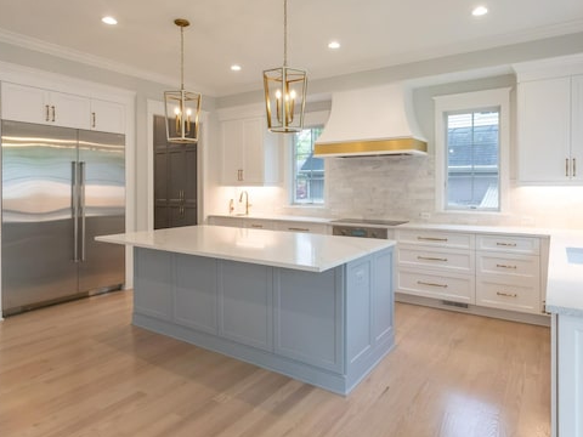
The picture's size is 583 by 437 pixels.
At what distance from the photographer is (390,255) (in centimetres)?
309

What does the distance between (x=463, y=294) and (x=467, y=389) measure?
5.13ft

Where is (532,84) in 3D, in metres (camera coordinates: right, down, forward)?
(2.33, -1.30, 3.68)

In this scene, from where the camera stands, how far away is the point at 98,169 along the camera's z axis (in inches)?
186

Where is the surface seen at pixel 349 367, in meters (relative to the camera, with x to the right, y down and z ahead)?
(0.38, 0.96, 2.53)

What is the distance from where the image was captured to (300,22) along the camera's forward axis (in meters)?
3.53

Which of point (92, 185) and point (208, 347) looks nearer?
point (208, 347)

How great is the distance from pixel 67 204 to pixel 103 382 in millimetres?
2450

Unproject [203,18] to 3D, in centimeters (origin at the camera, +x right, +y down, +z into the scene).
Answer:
(-77, -176, 350)

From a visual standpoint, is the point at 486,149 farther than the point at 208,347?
Yes

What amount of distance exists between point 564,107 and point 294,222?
311 centimetres

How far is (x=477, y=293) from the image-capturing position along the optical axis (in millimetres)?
3852

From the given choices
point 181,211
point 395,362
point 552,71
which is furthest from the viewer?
point 181,211

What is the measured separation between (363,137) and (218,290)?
2.44 meters

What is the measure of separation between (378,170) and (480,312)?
80.7 inches

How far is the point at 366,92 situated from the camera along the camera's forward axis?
15.2 feet

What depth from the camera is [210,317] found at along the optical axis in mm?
3222

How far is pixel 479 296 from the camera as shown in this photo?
3.85 meters

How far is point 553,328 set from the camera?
141 centimetres

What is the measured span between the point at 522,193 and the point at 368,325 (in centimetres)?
251

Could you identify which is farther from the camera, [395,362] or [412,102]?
[412,102]

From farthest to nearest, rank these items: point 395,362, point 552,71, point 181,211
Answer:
point 181,211 > point 552,71 > point 395,362

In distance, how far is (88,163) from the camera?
4623 mm
